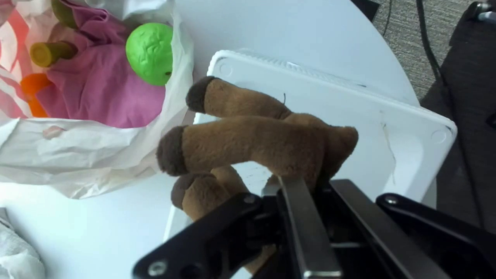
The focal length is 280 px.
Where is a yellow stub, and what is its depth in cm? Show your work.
Pixel: (44, 54)
Edge pixels: (52, 42), (54, 63)
Span in the image = √((54 - 52)² + (63 - 42)²) = 21 px
Actual span ≈ 3.3 cm
Depth = focal length × actual span / span in the image = 280 × 3.3 / 21 = 44.0 cm
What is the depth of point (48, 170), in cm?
28.9
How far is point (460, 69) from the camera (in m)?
1.147
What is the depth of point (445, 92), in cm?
118.0
